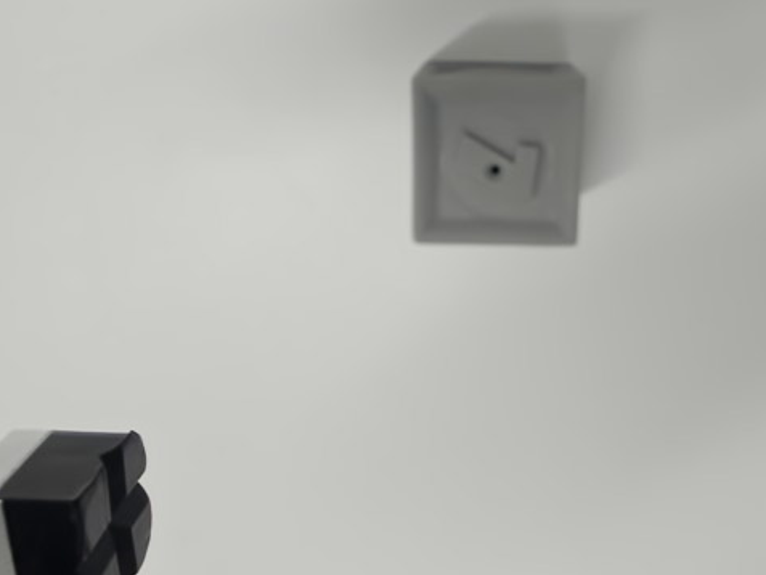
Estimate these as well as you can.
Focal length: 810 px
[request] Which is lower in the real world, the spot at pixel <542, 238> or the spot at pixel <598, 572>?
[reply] The spot at pixel <598, 572> is lower.
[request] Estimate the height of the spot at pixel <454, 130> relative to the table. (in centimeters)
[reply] It's 4.8 centimetres up.
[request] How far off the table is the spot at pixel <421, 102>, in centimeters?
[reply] Its height is 5.0 centimetres.
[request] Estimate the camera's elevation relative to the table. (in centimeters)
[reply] It's 30.6 centimetres up.
